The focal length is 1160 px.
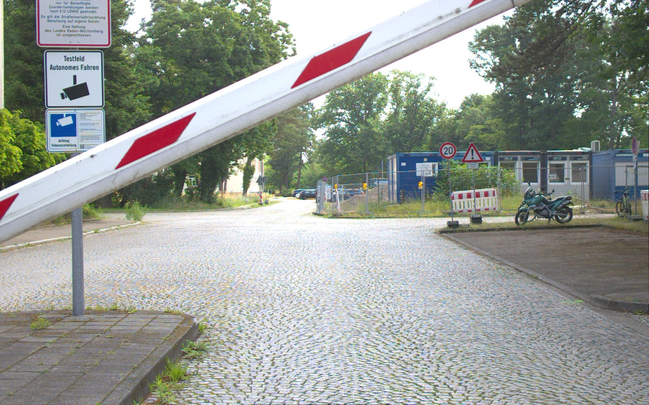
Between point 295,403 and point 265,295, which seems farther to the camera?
point 265,295

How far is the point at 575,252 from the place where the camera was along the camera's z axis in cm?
2658

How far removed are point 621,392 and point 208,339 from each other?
4.13m

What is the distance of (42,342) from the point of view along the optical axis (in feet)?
33.0

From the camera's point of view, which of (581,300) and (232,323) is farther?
(581,300)

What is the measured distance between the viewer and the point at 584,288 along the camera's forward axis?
18.5 meters

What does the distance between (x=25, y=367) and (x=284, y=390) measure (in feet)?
6.45

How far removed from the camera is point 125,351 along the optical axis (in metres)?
9.56

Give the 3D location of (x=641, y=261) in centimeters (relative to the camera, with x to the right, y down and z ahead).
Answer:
(644, 127, 2339)

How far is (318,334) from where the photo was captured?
12.2 m

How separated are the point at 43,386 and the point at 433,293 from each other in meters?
10.2

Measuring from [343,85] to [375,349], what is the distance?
8.47 meters

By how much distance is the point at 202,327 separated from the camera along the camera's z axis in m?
11.4

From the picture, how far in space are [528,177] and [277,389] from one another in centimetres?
4987

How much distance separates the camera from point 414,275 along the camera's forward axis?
2048 centimetres

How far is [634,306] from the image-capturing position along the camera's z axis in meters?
15.3

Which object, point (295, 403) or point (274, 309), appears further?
point (274, 309)

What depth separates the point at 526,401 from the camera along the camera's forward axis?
867cm

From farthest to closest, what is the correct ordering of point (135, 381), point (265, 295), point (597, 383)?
point (265, 295)
point (597, 383)
point (135, 381)

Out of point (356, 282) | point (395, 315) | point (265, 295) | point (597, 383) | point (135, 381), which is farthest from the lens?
point (356, 282)

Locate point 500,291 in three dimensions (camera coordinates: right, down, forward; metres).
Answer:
(2.77, 1.43, 17.96)

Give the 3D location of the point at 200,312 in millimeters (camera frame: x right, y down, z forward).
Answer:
(-1461, 1366, 13921)

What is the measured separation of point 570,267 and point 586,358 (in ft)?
38.2
